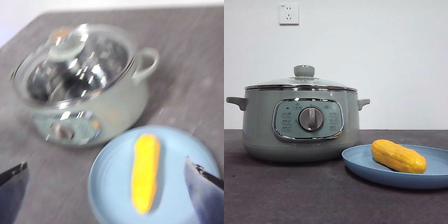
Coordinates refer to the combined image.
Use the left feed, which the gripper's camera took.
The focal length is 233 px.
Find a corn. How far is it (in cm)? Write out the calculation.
Position in the image: (145, 172)
Edge pixels: (141, 214), (148, 134)
Apparent span = sqrt((148 - 141)^2 + (214 - 134)^2) = 80 px
Physical span ≈ 13.0 cm
Distance from the camera = focal length * physical span / apparent span = 233 * 13.0 / 80 = 37.9 cm
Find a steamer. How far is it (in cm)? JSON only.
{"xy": [94, 98], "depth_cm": 36.1}
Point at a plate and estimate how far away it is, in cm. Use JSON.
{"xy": [112, 198], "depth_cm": 37.8}
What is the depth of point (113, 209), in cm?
36.6
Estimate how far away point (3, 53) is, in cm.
85.8
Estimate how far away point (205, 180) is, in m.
0.11
